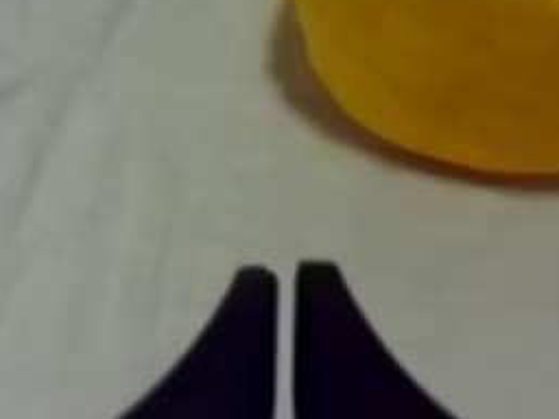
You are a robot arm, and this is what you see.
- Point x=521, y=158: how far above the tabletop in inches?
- 0.8 in
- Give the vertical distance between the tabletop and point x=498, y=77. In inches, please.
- 2.5 in
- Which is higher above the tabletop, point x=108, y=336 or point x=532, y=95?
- Point x=532, y=95
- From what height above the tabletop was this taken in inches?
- 10.1 in
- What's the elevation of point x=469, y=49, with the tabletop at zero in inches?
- 3.0 in
